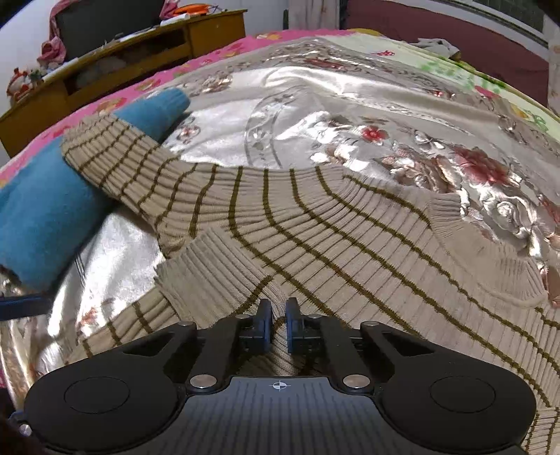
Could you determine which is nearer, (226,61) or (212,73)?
(212,73)

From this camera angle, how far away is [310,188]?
233mm

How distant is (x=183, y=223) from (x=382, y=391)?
184 mm

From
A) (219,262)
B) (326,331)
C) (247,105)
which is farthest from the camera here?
(247,105)

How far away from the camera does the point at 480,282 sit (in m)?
0.161

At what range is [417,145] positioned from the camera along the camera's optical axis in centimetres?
28.4

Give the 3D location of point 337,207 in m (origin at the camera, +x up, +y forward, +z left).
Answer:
(0.029, 0.213, -0.047)

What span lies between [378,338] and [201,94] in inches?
18.44

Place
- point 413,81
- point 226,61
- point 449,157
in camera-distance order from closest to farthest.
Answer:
1. point 449,157
2. point 413,81
3. point 226,61

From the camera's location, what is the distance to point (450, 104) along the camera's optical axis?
0.358m

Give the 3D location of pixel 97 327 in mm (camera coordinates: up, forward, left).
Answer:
(-67, 162, 146)

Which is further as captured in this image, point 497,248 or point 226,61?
point 226,61

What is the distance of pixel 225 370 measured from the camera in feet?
0.199

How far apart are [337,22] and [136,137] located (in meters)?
2.128

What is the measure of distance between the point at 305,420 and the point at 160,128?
332 mm

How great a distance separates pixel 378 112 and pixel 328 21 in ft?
6.276

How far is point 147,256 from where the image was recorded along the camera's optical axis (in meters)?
0.203

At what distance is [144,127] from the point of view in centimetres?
26.0

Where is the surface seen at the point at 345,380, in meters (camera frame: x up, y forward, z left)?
(-0.034, 0.057, -0.016)

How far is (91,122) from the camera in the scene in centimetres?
23.1

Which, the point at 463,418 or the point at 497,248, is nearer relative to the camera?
the point at 463,418

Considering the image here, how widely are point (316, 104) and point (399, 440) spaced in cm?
37.4

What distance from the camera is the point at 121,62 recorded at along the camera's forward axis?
778 mm
